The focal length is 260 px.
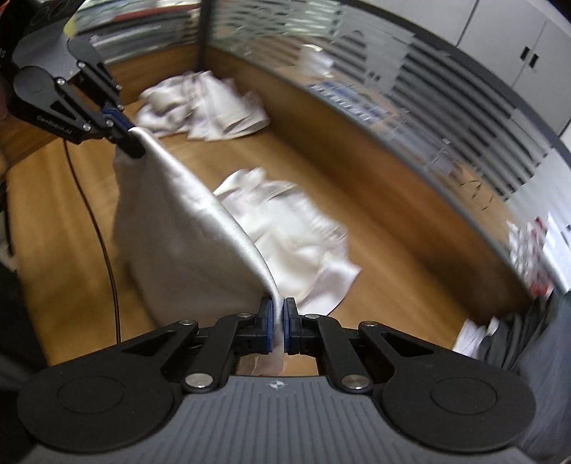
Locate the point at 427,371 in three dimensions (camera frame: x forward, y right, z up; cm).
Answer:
(5.5, 3.9, -3.4)

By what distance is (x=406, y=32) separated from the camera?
0.297m

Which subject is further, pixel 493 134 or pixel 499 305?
pixel 499 305

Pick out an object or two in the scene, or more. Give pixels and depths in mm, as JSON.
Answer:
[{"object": "white garment", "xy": [296, 228], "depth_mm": 408}]

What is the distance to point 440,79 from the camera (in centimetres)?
30.3

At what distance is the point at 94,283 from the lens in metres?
0.318

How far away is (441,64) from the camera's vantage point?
28.7 cm

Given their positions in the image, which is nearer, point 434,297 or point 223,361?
point 223,361

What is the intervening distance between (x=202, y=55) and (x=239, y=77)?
0.511 feet

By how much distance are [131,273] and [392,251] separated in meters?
0.425

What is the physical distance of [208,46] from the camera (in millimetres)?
567

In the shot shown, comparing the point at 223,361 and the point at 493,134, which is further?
the point at 493,134

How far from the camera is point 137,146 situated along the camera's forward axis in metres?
0.168

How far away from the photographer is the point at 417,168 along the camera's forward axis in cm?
38.8

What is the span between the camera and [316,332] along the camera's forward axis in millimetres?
96

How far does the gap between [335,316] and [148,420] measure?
349 mm

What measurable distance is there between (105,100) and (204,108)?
0.395 meters

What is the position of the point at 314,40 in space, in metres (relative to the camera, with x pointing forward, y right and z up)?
(0.440, 0.081, 0.426)
